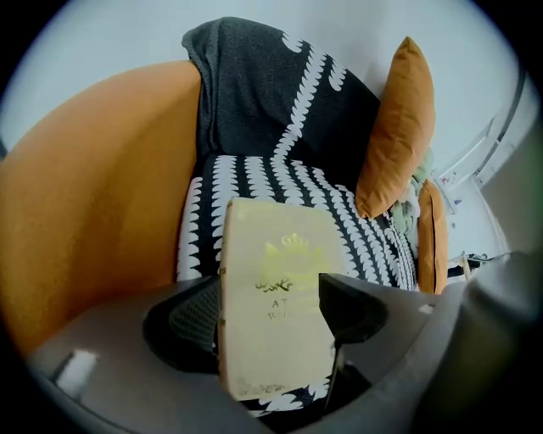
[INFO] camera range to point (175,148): 12.4 cm
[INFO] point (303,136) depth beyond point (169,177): 16.5 cm
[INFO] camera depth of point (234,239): 12.6 cm
